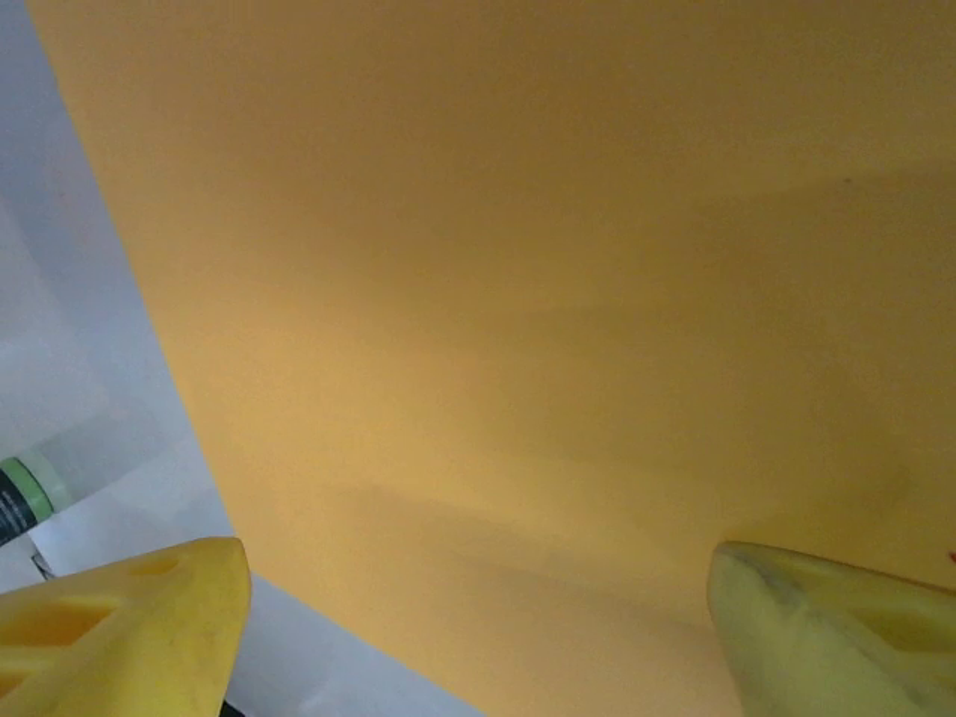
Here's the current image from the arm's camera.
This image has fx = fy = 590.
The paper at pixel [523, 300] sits 4.3 centimeters from the gripper's fingertips.
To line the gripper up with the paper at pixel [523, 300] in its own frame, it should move 0.6 centimeters right and 3.9 centimeters up.
